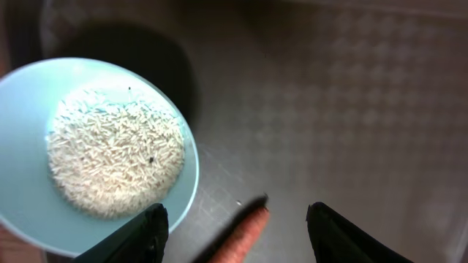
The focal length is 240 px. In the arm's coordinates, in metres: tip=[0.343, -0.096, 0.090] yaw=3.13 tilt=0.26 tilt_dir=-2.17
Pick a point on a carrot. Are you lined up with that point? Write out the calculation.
Carrot: at (246, 229)
Going straight down, the gripper lands at: (217, 145)
Offset right in the image ≈ 0.022 m
Offset up in the image ≈ -0.068 m
Image right, in the arm's axes = (cos(yaw), sin(yaw)) = (cos(3.13), sin(3.13)) = (-1.000, 0.012)
Image up, in the arm's axes = (-sin(yaw), cos(yaw)) = (-0.012, -1.000)
Move = offset right * image right + offset up * image up = 0.022 * (-1.000, 0.012) + (-0.068) * (-0.012, -1.000) = (-0.021, 0.068) m
Target = tip + move = (0.343, -0.096) + (-0.021, 0.068) = (0.322, -0.028) m
Length of the move = sqrt((-0.021)^2 + 0.068^2) = 0.071 m
Lined up (within 0.02 m)? 0.071 >= 0.02, so no
